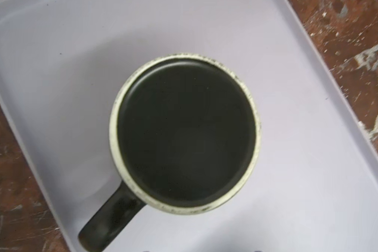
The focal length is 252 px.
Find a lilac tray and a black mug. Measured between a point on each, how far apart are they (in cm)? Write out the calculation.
Lilac tray: pixel (311, 211), depth ≈ 23.7 cm
Black mug: pixel (186, 133), depth ≈ 13.3 cm
Offset across the image ≈ 13.2 cm
Depth offset = 23.7 - 13.3 = 10.4 cm
Straight-line distance = sqrt(offset across the image^2 + depth offset^2) = sqrt(13.2^2 + 10.4^2) = 16.8 cm
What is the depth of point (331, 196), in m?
0.243
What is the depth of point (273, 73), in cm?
25.3
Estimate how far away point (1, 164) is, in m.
0.200
